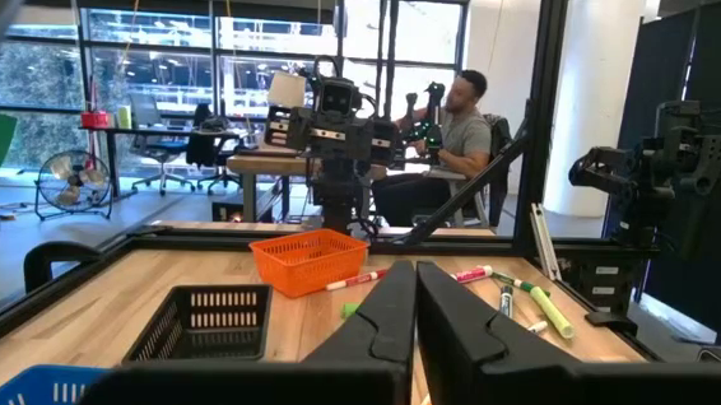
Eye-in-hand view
**Question:** Depth of the spot at (64, 201) minus depth of the spot at (612, 66), in m?
**Answer:** 0.58

**Question:** How far apart, point to point, are the spot at (61, 92) and the spot at (612, 66), in m?
**Answer:** 5.25

**Question:** How far from the camera would you say the spot at (0, 110) is, in m?
**Answer:** 4.37

**Question:** What is the depth value of the spot at (338, 213), in m?
**Answer:** 0.74

**Question:** Any idea how far the spot at (390, 331) is from the spot at (338, 213), in m?
**Answer:** 0.68

**Question:** So how far away from us is the spot at (252, 172) in this picture, in m?
**Answer:** 2.06

**Question:** At what distance from the camera does the spot at (390, 331) appear, in m?
**Answer:** 0.07

**Question:** What's the depth to the spot at (61, 92), in m?
**Answer:** 4.37

